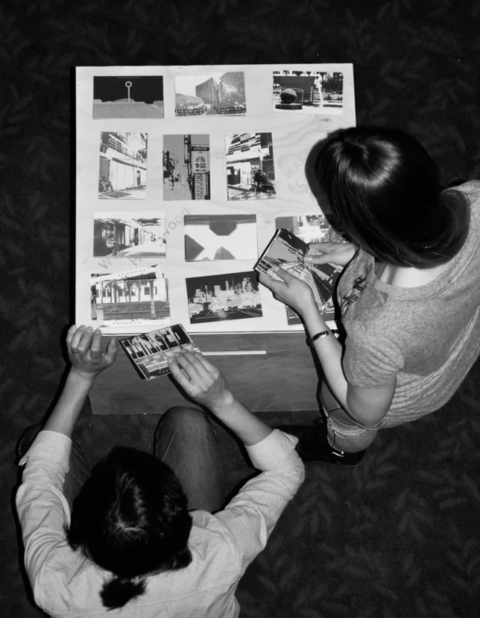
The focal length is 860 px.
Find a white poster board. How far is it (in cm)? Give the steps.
Location: (194, 187)
Edge pixels: (102, 331), (281, 64)
Size in the image = √((281 - 102)² + (331 - 64)²) = 321 px
True size ≈ 66.9 cm
Distance = focal length × true size / size in the image = 860 × 66.9 / 321 = 179.2 cm
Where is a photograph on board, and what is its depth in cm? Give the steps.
Location: (130, 297)
Edge pixels: (91, 300), (168, 294)
Size in the image = √((168 - 91)² + (300 - 294)²) = 77 px
True size ≈ 15.5 cm
Distance = focal length × true size / size in the image = 860 × 15.5 / 77 = 173.1 cm
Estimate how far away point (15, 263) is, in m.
2.223
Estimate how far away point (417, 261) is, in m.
1.374
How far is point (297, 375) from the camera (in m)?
1.902
